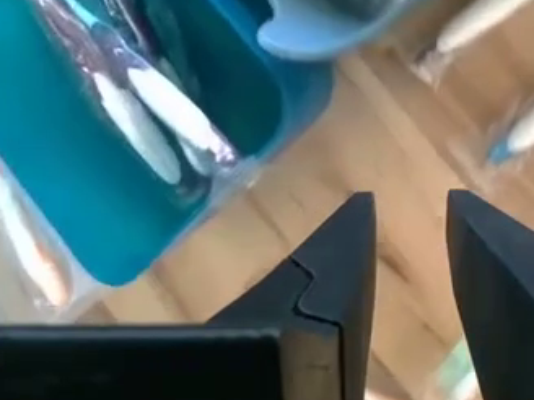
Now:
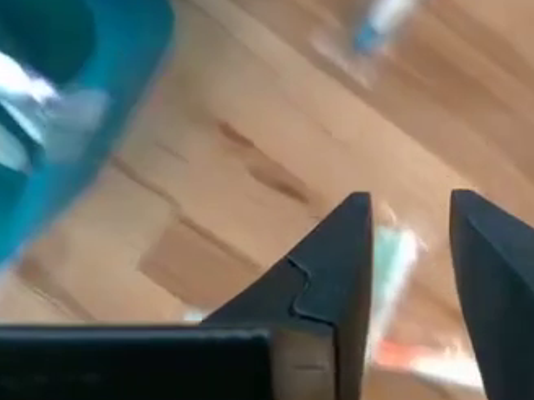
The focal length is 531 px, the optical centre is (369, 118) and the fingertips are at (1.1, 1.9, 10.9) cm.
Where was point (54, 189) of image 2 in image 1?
[202, 215]
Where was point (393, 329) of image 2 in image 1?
out of view
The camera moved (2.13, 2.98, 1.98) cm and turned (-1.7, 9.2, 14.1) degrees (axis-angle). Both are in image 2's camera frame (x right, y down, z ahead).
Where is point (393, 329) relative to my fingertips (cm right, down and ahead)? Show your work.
In image 1: out of view, so can't triangulate
Depth by eye: about 23.3 cm
Right of the camera = (x - centre x) * depth / focal length = (393 - 369) * 23.3 / 531 = 1.1 cm
Down from the camera = (y - centre y) * depth / focal length = (329 - 118) * 23.3 / 531 = 9.3 cm
From the fingertips = (right, down, depth) - fingertips = (1.1, 9.3, 23.3) - (1.1, 1.9, 10.9) = (0.0, 7.4, 12.4) cm
Between the fingers? no
